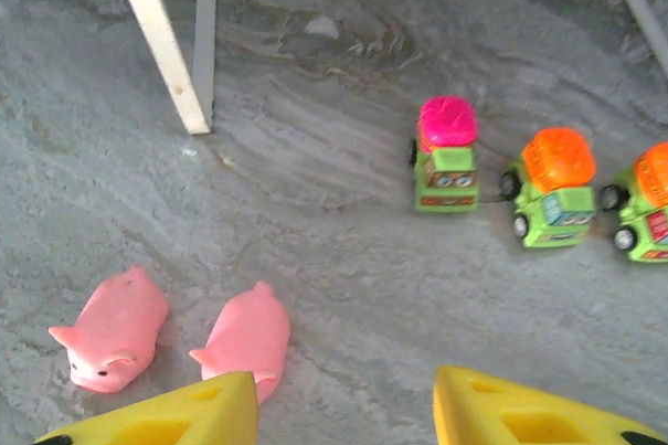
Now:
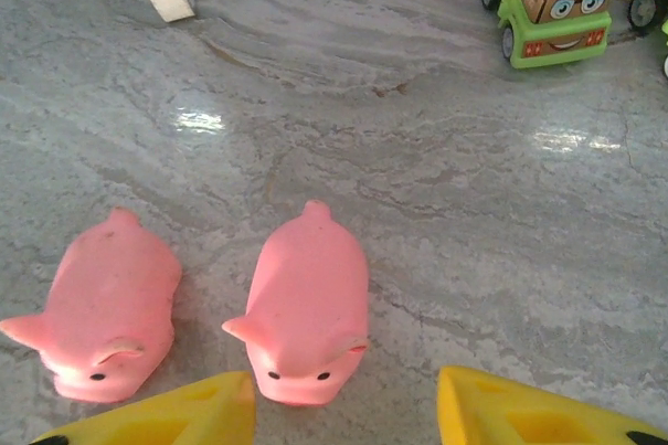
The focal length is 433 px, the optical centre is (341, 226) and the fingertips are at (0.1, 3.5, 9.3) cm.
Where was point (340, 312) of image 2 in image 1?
[266, 356]
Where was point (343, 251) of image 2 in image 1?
[276, 317]
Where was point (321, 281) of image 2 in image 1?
[257, 334]
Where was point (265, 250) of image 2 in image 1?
[226, 307]
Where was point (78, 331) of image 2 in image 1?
[97, 341]
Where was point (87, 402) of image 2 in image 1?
[88, 390]
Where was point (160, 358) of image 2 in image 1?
[143, 368]
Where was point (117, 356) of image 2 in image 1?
[119, 361]
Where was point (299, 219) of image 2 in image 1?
[251, 291]
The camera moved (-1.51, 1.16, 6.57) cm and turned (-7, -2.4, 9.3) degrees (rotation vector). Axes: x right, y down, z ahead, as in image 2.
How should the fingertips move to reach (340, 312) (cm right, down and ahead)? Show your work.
Same point in image 1: (266, 356)
Lens distortion: small
Without the rotation = (266, 356) rotated by (7, 2.4, -9.3) degrees = (303, 308)
Shift in x = 303 - 340 = -37 px
Pixels from centre = 303 - 341 = -38 px
Depth = (focal length × move right - pixels from centre × move ahead) / shift = (433 × (-1.51) - (-38) × 6.57) / (-37) = (-653.83 - (-249.66)) / (-37) = -404.17 / (-37) = 10.9 cm
Right of the camera = (x - centre x) × depth / focal length = (340 - 341) × 10.9 / 433 = 0.0 cm
Down from the camera = (y - centre y) × depth / focal length = (312 - 226) × 10.9 / 433 = 2.2 cm
Offset = (right, down, depth) - fingertips = (0.0, 2.2, 10.9) - (0.1, 3.5, 9.3) = (-0.1, -1.3, 1.6) cm
Between the fingers? no
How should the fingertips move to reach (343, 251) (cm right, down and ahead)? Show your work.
Same point in image 1: (276, 317)
Lens distortion: small
Without the rotation = (276, 317) rotated by (7, 2.4, -9.3) degrees = (306, 270)
Shift in x = 306 - 343 = -37 px
Pixels from centre = 306 - 341 = -35 px
Depth = (focal length × move right - pixels from centre × move ahead) / shift = (433 × (-1.51) - (-35) × 6.57) / (-37) = (-653.83 - (-229.95)) / (-37) = -423.88 / (-37) = 11.5 cm
Right of the camera = (x - centre x) × depth / focal length = (343 - 341) × 11.5 / 433 = 0.1 cm
Down from the camera = (y - centre y) × depth / focal length = (251 - 226) × 11.5 / 433 = 0.7 cm
Offset = (right, down, depth) - fingertips = (0.1, 0.7, 11.5) - (0.1, 3.5, 9.3) = (0.0, -2.8, 2.2) cm
Between the fingers? no
